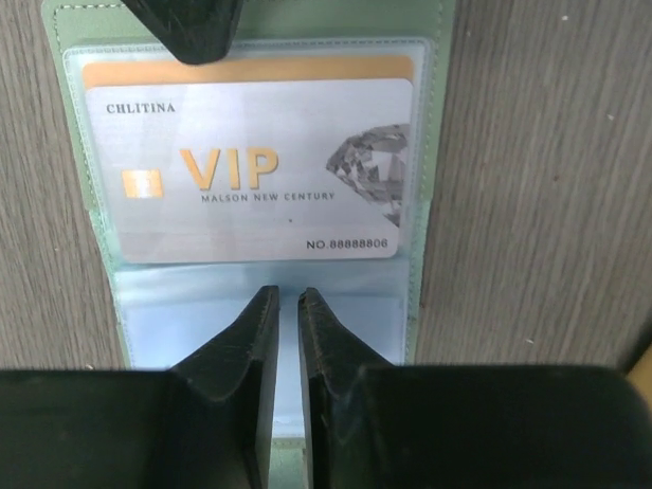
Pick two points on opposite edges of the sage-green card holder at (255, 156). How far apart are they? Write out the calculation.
Physical span: about 10.5 cm
Edge pixels: (98, 243), (426, 231)
Span in the image = sqrt((426 - 98)^2 + (243 - 231)^2) = 328 px
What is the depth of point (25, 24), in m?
0.123
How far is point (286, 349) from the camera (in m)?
0.160
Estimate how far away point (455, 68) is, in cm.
12.8
